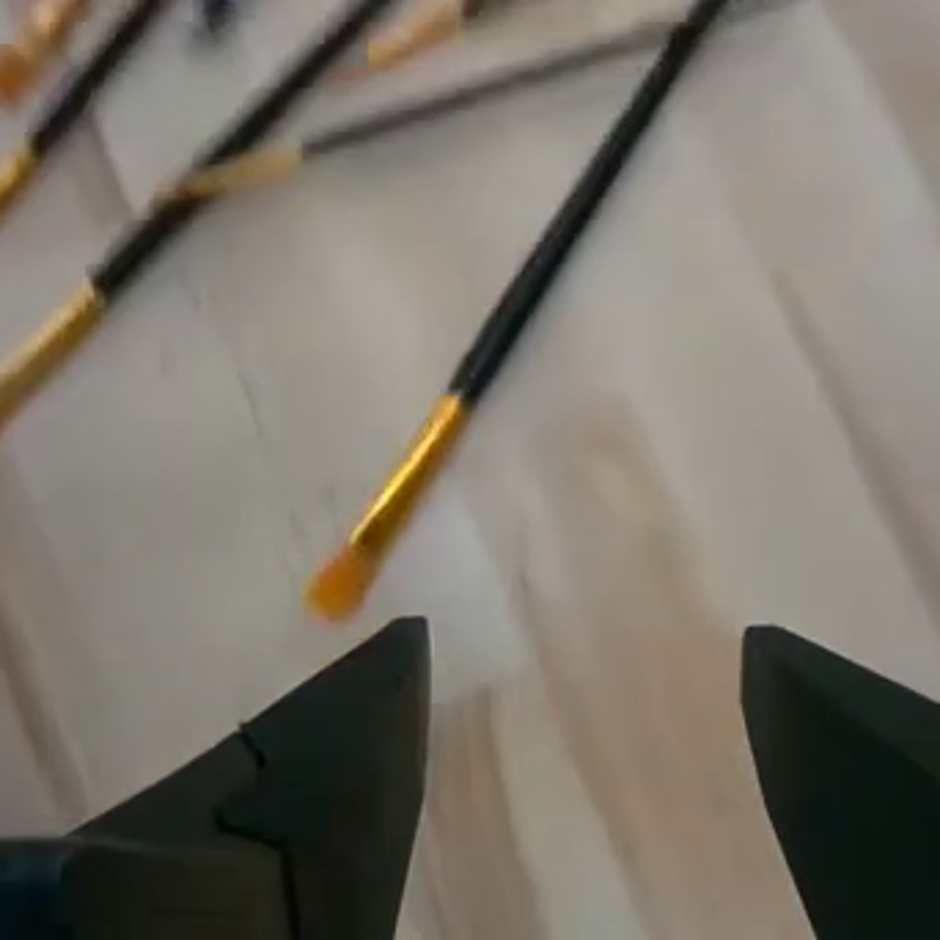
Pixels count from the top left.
Prompt: Say whether the thin brush at (339, 589) is less than 200 mm from the pincer tips. True or false?
Response: True

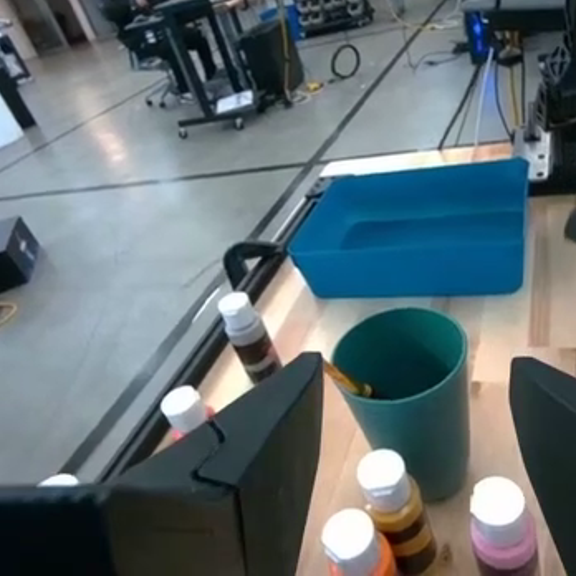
Prompt: Say whether the teal cup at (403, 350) is less than 110 mm from the pincer tips. True or false?
Response: False

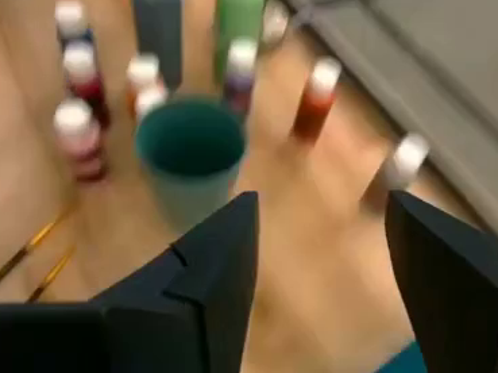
Prompt: Say whether the teal cup is less than 660 mm from the pincer tips. True or false?
Response: True

